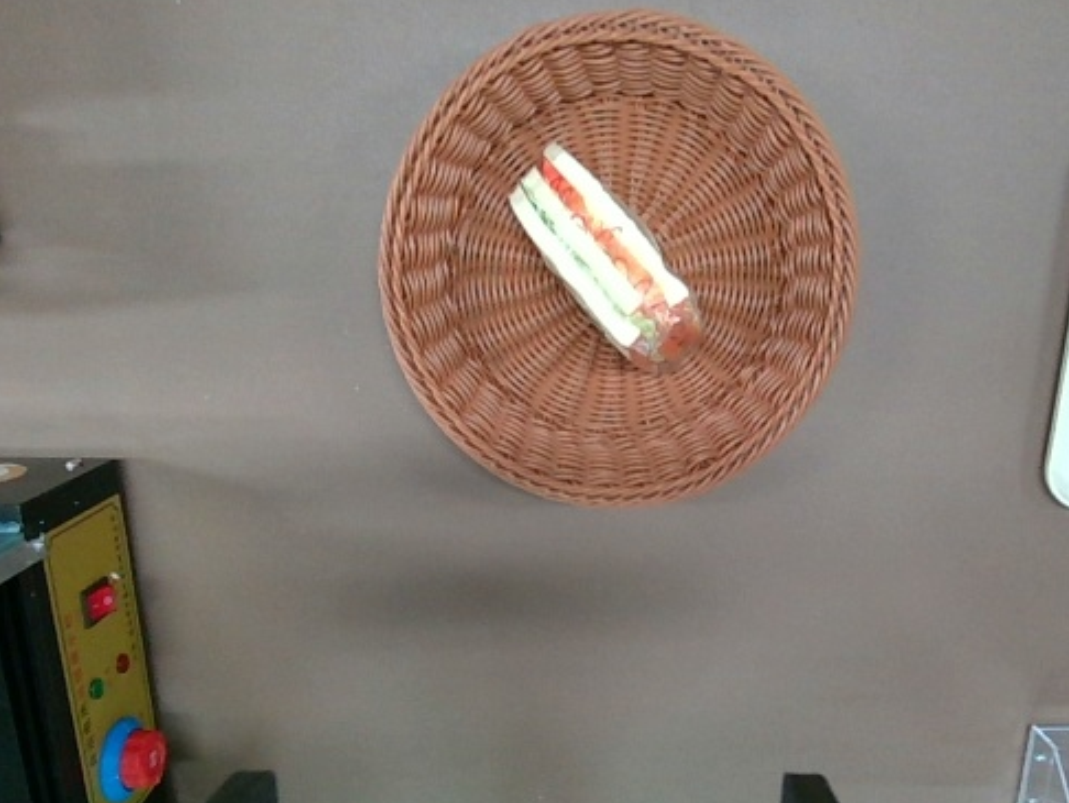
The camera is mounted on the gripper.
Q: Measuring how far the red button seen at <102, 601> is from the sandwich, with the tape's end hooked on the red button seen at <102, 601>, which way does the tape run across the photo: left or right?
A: right
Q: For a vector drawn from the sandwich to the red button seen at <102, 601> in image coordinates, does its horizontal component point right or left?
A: left
